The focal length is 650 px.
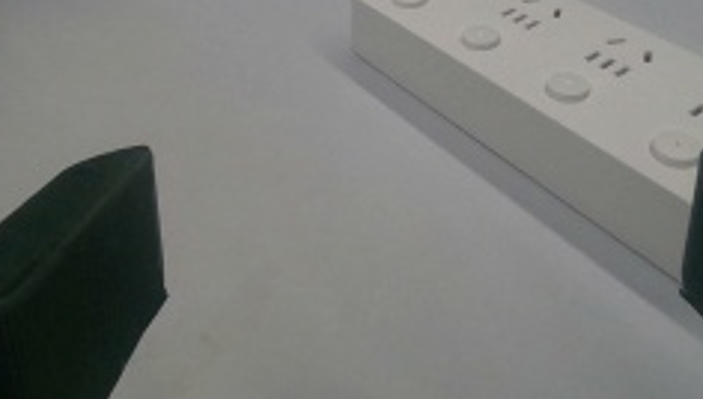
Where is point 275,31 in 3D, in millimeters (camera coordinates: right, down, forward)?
(-37, -82, 310)

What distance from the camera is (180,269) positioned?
21.5 centimetres

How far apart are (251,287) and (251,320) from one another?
1.2 cm

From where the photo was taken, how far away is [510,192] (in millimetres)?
229

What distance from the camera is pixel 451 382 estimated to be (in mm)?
183

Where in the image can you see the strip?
(600, 96)

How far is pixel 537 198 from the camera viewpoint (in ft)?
0.739

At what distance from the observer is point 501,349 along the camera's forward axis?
18.8 cm

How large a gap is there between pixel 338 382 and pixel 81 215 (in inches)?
4.89

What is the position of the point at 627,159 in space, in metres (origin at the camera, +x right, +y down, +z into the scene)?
(0.082, -0.012, 0.191)

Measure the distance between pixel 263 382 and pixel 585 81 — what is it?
141mm

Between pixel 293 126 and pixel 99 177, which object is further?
pixel 293 126

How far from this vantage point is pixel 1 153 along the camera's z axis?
0.851 ft

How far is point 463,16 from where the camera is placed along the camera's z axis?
251 millimetres

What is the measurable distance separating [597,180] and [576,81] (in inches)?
1.41

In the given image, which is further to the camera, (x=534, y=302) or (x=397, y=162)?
(x=397, y=162)

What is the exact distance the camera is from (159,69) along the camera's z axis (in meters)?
0.293

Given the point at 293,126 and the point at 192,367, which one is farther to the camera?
the point at 293,126
